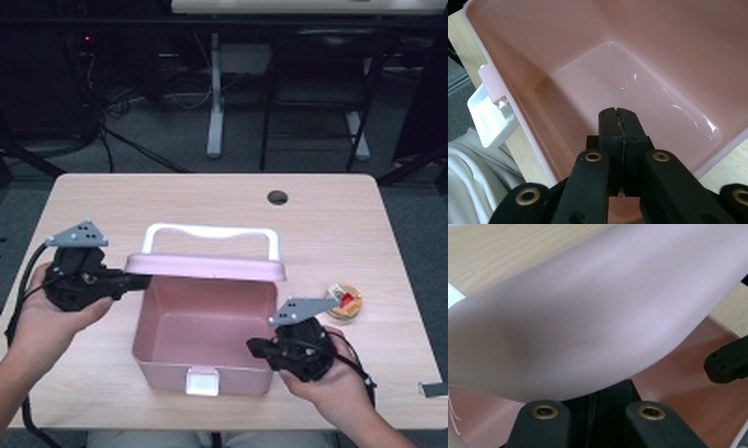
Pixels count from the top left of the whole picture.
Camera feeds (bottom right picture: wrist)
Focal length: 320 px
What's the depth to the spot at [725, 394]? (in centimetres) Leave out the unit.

31

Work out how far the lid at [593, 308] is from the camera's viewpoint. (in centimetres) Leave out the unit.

8

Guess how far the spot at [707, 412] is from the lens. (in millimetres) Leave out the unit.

325

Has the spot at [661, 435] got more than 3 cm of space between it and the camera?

yes

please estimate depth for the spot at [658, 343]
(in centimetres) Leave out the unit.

9

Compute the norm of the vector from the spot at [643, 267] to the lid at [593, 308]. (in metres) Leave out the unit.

0.02

